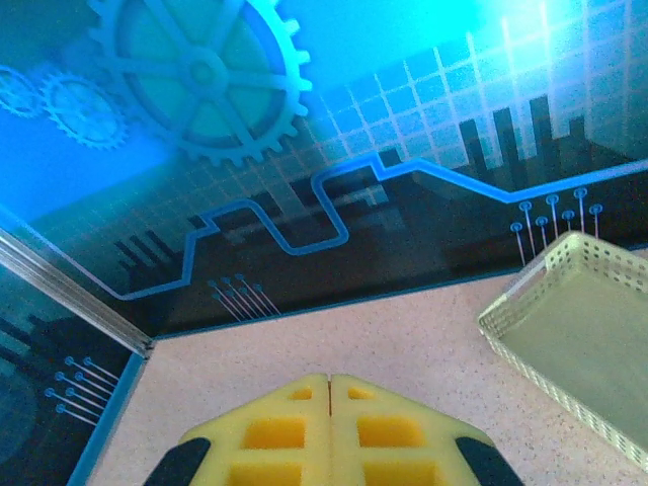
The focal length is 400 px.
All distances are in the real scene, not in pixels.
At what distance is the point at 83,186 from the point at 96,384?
49.7 cm

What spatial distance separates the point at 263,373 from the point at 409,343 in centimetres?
29.2

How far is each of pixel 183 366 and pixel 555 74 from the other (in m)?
0.867

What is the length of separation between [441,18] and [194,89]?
0.323 metres

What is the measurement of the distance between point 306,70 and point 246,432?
1.625ft

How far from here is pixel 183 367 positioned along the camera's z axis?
0.886 metres

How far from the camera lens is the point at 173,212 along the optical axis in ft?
2.304

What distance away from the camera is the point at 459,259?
69.6 centimetres

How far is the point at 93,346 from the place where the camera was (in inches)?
36.67

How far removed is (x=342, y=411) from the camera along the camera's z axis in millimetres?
72

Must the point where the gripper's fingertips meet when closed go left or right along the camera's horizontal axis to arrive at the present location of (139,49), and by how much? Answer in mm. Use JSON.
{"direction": "left", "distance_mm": 239}

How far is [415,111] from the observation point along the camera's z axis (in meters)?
0.514

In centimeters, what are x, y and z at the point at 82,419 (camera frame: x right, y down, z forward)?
(-53.9, 38.3, 87.0)

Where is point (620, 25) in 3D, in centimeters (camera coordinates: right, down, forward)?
(31.1, -23.4, 41.5)

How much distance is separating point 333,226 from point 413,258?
157 mm

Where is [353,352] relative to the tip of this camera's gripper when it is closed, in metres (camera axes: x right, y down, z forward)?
(0.049, 0.154, 0.614)

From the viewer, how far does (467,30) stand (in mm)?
438

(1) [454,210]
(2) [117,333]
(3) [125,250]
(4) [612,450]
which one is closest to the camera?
(4) [612,450]

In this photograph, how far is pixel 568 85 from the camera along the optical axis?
1.522ft

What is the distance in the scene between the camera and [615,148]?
0.511 meters

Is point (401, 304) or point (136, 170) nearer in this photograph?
point (136, 170)

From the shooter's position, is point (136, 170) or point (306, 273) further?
point (306, 273)

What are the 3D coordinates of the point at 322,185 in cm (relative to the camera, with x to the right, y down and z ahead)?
(-0.5, -9.5, 61.9)

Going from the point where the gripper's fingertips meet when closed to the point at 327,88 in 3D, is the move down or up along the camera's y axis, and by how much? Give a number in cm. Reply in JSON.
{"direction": "up", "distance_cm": 23.8}

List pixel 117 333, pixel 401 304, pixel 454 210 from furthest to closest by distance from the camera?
pixel 117 333 > pixel 401 304 > pixel 454 210

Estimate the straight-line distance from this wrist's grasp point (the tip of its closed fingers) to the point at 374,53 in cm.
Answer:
46.3

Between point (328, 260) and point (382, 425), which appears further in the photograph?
point (328, 260)
